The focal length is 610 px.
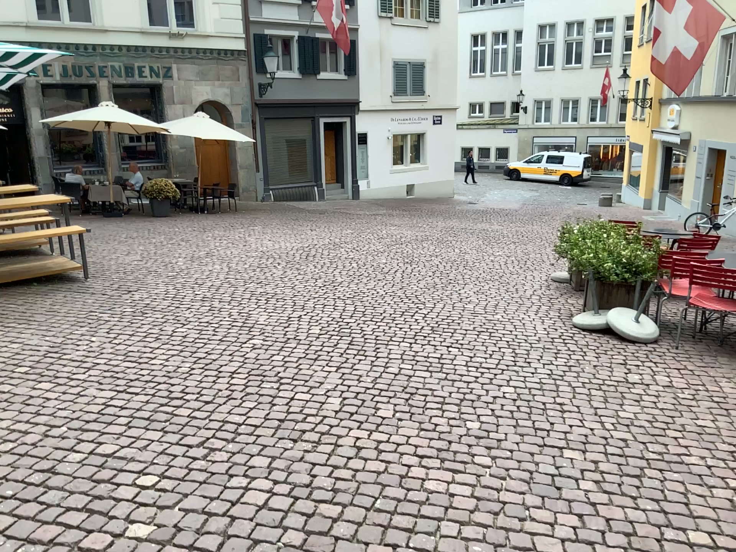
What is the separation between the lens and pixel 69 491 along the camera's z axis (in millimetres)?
2744

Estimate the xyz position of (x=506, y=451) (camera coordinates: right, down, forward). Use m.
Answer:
(0.78, 0.95, 3.32)

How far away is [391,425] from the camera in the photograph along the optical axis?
3627mm

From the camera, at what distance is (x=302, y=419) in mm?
3656

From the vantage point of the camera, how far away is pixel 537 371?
4.71 metres

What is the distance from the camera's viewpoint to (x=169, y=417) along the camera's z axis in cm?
361

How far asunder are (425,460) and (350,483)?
0.47m

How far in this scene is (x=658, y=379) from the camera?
4590 millimetres

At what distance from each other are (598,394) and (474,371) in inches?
35.3

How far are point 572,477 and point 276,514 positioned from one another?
148 cm

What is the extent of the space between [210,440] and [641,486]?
2224 millimetres

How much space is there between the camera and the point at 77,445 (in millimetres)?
3199

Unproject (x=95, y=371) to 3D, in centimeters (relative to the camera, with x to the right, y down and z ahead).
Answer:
(-192, 68, 440)

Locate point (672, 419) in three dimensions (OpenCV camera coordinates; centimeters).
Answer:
(196, 90, 385)

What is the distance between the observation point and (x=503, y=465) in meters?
3.14

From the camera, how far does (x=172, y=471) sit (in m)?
2.95
